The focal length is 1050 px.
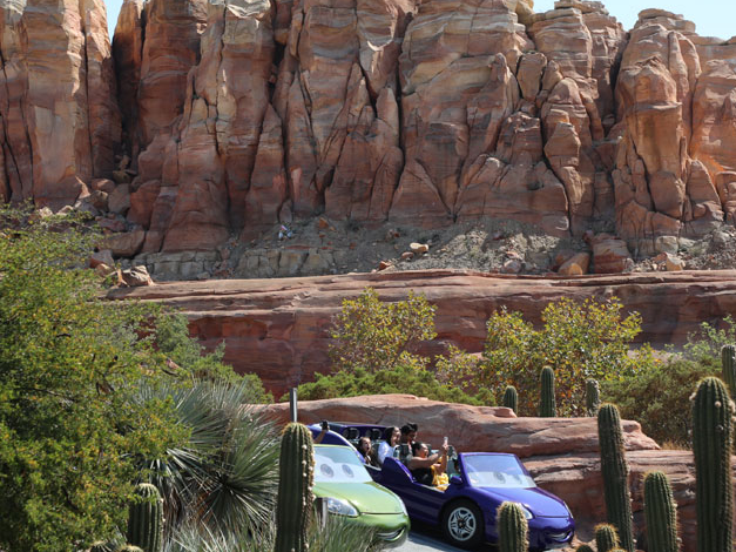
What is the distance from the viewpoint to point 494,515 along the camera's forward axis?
16730 millimetres

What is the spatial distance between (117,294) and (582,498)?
146 feet

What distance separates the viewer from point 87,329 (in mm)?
10970

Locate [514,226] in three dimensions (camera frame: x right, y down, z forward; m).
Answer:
(10.06, -3.42, 73.41)

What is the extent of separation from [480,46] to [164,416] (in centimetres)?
6936

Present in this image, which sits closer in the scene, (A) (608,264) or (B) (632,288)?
(B) (632,288)

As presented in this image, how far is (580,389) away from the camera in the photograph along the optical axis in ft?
124

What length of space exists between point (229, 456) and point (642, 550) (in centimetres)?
968

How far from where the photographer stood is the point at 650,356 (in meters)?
39.4

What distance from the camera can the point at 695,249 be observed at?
71.5m

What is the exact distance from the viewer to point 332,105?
3114 inches

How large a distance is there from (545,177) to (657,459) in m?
54.7

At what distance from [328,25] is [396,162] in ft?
40.1

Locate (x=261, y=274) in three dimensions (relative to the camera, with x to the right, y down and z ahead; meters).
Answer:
(-7.53, -0.13, 73.95)

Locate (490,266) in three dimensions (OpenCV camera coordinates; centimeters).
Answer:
(795, -64, 6957)

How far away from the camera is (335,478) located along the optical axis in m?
15.9

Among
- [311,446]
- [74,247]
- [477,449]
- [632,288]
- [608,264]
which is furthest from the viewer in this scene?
[608,264]

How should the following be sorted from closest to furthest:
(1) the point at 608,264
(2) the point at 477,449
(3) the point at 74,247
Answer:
(3) the point at 74,247, (2) the point at 477,449, (1) the point at 608,264

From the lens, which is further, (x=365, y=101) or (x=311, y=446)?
(x=365, y=101)

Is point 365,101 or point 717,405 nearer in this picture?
point 717,405

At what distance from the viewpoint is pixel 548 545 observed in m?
16.6

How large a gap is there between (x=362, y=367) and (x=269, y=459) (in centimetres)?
2967

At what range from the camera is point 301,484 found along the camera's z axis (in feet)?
29.8
